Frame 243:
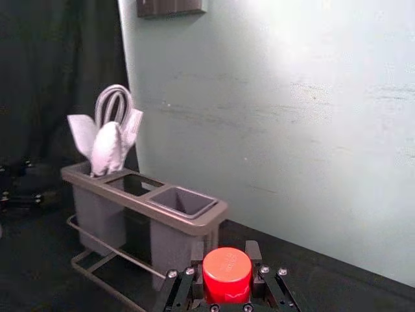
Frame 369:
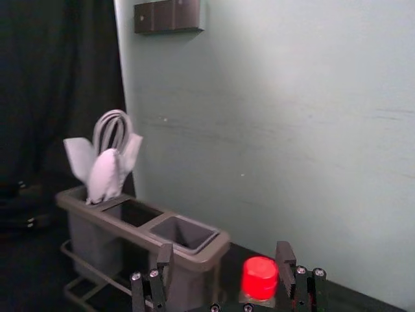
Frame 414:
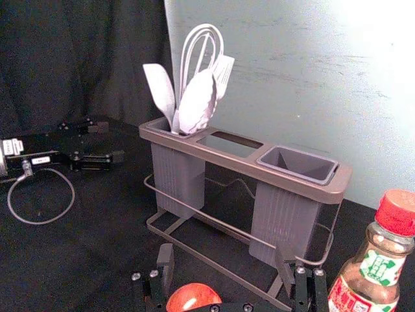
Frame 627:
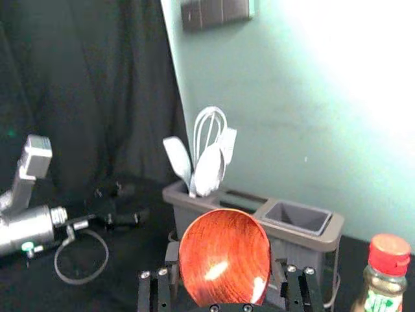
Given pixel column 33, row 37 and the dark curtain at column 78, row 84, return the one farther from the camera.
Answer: The dark curtain at column 78, row 84.
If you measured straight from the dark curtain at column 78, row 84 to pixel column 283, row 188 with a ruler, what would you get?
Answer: 764 millimeters.
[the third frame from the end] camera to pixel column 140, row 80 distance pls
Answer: 965 millimeters.
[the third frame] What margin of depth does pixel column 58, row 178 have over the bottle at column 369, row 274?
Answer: 271 millimeters.
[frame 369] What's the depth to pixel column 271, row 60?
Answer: 707 millimeters.
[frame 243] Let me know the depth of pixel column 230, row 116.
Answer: 825 millimeters.
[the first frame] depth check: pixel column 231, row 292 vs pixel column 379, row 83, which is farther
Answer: Pixel column 379, row 83.
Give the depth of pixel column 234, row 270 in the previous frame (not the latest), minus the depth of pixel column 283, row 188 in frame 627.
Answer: -576 millimeters.
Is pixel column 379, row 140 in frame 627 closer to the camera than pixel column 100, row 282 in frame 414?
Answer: No.
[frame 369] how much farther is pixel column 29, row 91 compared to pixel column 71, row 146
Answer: 429 millimeters.
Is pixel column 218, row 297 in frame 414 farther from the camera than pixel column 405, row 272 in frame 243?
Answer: No.
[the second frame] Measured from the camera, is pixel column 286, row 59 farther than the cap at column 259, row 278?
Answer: Yes.
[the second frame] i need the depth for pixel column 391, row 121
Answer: 598 millimeters.
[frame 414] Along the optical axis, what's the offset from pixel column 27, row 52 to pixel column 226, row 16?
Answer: 115 millimeters.
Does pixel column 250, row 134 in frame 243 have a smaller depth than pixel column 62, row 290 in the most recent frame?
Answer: No.
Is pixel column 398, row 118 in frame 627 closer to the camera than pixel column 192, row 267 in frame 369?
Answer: No.
